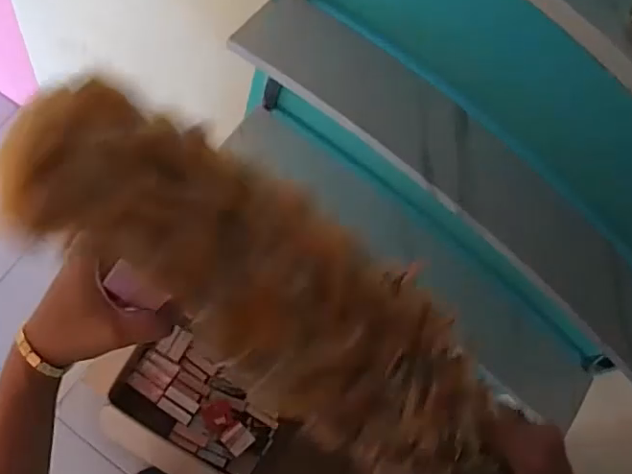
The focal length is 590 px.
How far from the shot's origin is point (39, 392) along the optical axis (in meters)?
0.32

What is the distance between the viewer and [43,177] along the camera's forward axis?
0.25 metres

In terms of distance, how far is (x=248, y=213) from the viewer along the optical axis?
27.7 centimetres

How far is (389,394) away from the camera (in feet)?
0.97

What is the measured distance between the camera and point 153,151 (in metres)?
0.26

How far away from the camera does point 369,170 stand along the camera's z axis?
31.13 inches

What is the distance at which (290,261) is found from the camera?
11.13 inches

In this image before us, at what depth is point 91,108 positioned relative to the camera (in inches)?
10.22

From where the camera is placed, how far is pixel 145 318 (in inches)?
12.70
